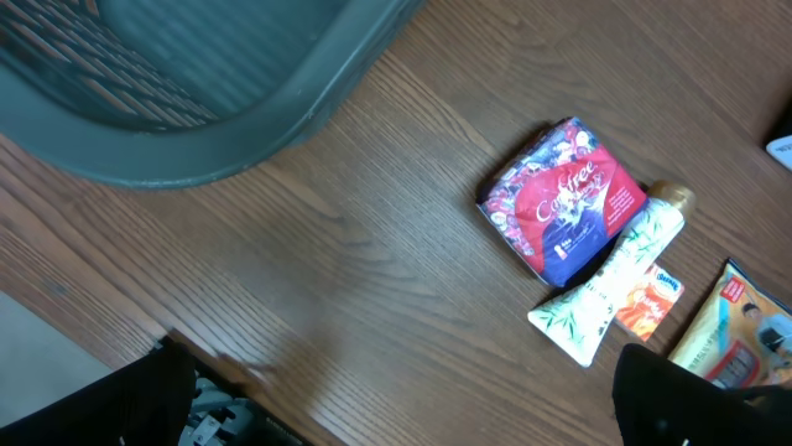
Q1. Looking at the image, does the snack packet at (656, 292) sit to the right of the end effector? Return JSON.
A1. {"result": true}

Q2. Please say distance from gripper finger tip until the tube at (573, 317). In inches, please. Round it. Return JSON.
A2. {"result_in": 14}

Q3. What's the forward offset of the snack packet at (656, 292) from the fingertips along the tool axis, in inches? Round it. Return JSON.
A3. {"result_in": 11}

